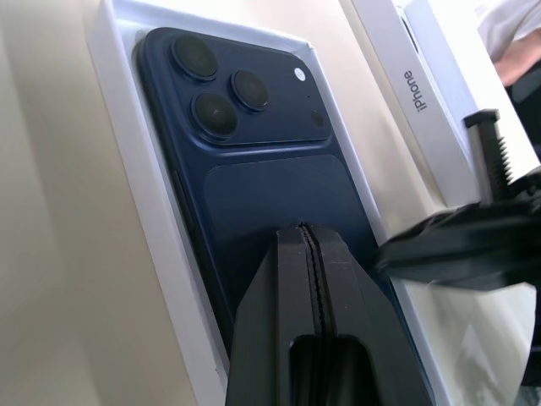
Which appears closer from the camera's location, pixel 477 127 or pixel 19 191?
pixel 19 191

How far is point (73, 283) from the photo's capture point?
85 millimetres

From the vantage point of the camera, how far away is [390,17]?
10.25 inches

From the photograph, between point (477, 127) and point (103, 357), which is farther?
point (477, 127)

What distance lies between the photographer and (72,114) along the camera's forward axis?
9.8cm

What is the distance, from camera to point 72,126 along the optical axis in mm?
96

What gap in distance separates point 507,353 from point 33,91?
0.31 m

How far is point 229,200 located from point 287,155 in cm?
3.6

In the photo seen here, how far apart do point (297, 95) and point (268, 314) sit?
102 mm

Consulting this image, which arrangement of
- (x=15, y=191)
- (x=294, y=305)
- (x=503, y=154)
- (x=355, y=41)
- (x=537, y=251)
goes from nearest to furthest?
(x=294, y=305), (x=15, y=191), (x=537, y=251), (x=503, y=154), (x=355, y=41)

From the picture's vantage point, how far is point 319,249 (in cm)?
7.8

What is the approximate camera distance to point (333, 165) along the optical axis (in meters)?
0.14

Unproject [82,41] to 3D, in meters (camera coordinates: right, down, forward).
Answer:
(-0.061, -0.053, 0.106)

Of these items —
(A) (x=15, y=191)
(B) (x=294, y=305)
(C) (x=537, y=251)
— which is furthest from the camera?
(C) (x=537, y=251)

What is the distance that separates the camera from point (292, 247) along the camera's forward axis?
7.9 cm

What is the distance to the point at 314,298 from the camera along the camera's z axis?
2.57 inches

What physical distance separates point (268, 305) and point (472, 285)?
0.11 metres

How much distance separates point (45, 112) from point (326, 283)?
90 millimetres

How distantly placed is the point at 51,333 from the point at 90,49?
86 millimetres

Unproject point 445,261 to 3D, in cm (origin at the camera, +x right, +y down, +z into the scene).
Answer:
(6.8, 2.2, 12.9)

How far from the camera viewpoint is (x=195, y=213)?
0.09m

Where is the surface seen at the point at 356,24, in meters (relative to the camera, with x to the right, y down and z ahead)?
(0.068, -0.141, 0.260)

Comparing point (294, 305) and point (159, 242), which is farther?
point (159, 242)
